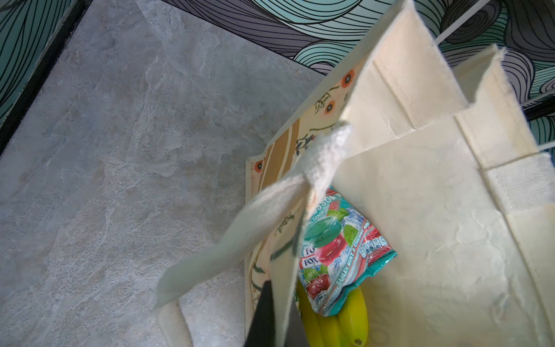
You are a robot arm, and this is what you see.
Q1. Are the camera and the teal-red snack packet at pixel [339, 249] separated by more than 12 centimetres?
A1. Yes.

Q2. Depth-wise, which is further back, the point at [498, 32] or the point at [423, 89]?
A2. That would be the point at [498, 32].

Q3. I'd like the distance from the camera to the point at [470, 266].
A3. I'd estimate 19.5 centimetres.

